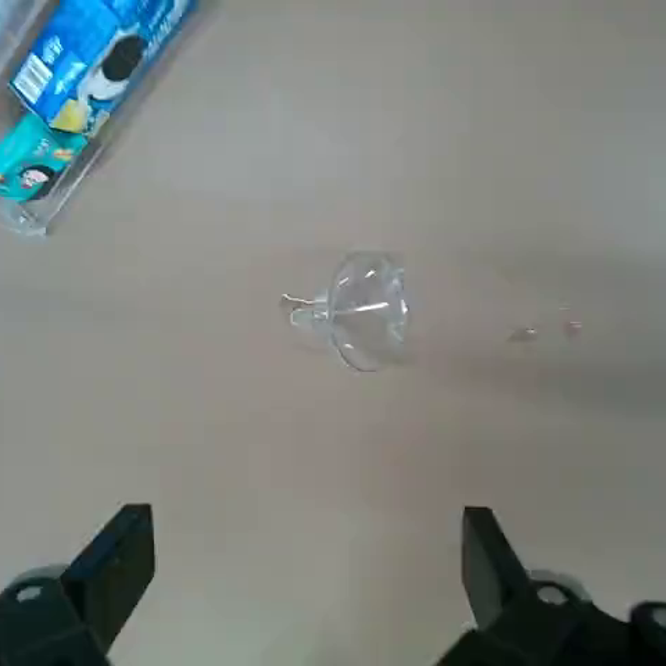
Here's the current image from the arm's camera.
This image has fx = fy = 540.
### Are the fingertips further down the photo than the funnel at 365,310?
Yes

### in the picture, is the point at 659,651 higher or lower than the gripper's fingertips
Lower

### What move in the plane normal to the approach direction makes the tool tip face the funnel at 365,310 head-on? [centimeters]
2.8 cm to the right, 3.1 cm up

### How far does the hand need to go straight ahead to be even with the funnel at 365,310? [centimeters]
Approximately 40.3 cm

